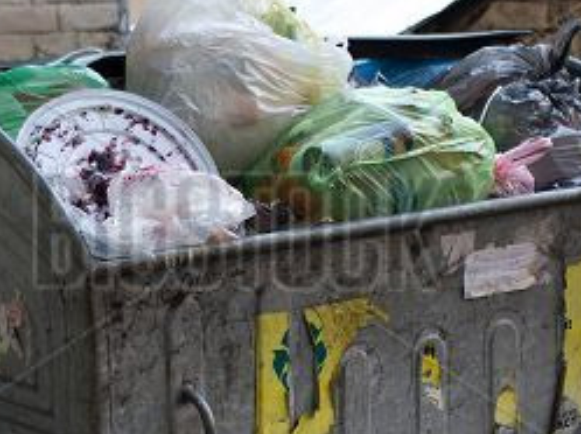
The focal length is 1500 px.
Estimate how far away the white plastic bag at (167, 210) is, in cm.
282.8
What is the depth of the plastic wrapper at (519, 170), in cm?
334.9
